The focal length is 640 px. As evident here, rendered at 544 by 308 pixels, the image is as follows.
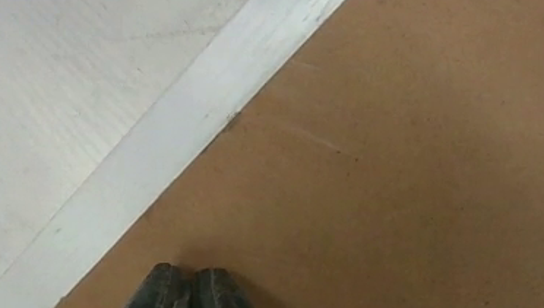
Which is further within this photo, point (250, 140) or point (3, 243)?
point (3, 243)

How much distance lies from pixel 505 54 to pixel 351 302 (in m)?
0.062

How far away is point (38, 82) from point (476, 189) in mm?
127

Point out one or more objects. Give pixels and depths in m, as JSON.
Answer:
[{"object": "brown board", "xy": [537, 142], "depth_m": 0.135}, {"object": "frame rail", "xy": [230, 69], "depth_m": 0.154}]

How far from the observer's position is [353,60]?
0.141 m

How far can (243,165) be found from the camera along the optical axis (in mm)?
147

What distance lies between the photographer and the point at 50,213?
0.186 m

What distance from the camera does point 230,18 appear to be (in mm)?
176

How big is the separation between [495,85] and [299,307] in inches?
2.52

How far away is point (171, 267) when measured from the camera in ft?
0.454

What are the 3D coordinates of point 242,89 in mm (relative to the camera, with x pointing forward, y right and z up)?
(148, -7, 15)

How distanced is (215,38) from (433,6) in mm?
55

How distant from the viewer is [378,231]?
0.468 ft

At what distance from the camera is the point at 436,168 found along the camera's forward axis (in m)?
0.139

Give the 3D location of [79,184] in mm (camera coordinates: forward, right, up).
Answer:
(185, -57, -9)

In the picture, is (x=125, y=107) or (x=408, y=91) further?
(x=125, y=107)

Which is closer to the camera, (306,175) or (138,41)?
(306,175)

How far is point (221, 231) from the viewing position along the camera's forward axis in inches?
5.83
